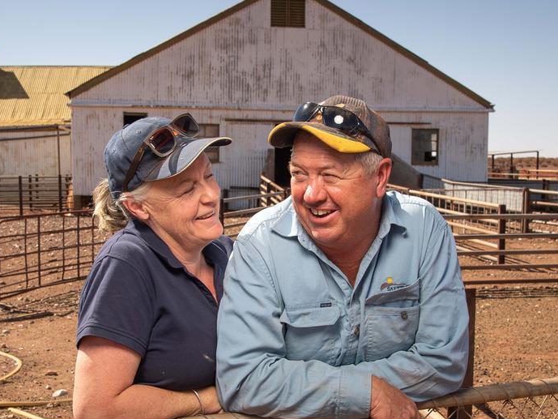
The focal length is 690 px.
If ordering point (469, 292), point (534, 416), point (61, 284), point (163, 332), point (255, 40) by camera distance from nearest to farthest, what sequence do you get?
1. point (163, 332)
2. point (469, 292)
3. point (534, 416)
4. point (61, 284)
5. point (255, 40)

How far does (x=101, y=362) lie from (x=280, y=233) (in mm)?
625

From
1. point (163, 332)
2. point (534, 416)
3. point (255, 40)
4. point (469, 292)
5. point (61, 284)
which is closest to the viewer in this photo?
point (163, 332)

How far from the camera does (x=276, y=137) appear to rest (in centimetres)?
217

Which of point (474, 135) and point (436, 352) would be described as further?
point (474, 135)

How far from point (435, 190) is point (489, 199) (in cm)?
172

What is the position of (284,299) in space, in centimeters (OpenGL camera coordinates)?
(2, -26, -197)

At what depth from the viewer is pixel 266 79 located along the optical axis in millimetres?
22753

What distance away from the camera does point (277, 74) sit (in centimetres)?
2278

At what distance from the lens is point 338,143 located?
6.55 feet

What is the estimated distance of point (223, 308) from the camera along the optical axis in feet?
6.37

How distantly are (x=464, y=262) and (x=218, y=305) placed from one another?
38.3 feet

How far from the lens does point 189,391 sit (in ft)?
6.42

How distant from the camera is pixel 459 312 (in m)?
2.04

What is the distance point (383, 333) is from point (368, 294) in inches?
4.8

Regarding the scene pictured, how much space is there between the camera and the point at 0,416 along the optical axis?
5465mm

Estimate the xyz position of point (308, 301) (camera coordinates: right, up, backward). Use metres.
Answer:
(0.09, -0.27, -1.98)

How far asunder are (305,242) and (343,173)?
0.24m

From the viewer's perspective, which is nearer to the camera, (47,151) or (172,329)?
(172,329)

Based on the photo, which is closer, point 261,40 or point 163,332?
point 163,332

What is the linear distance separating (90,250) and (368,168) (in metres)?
12.3

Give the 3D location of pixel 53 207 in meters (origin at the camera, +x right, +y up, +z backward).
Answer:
(-8.06, 0.05, -24.72)

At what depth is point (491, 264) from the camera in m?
12.2
